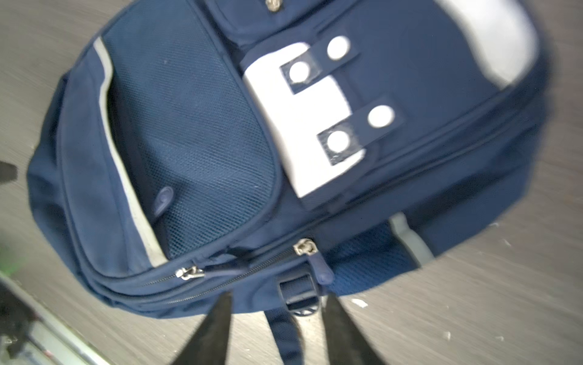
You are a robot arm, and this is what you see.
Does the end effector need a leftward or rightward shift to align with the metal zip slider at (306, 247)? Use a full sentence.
Compared with the jaws, the metal zip slider at (306, 247) is off to the right.

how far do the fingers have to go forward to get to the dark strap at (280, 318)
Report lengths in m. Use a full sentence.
Ignoring sideways offset, the dark strap at (280, 318) is ahead of the fingertips along the gripper's axis by 0.074 meters.

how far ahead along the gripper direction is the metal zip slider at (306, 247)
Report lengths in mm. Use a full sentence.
The remaining forward travel before the fingers are even with the metal zip slider at (306, 247) is 41 millimeters.

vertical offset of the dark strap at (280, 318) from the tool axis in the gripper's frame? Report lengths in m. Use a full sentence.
The gripper's vertical error to the dark strap at (280, 318), expressed in its own frame, is 0.134 meters down.

